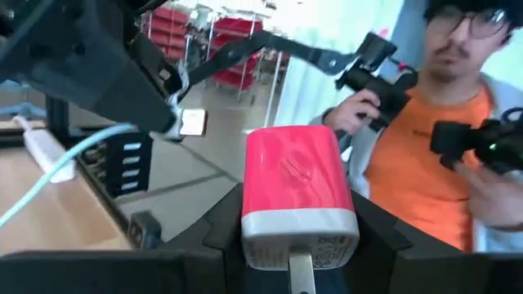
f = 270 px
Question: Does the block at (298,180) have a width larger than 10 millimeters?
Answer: yes

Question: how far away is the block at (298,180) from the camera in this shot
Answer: 7.7 centimeters

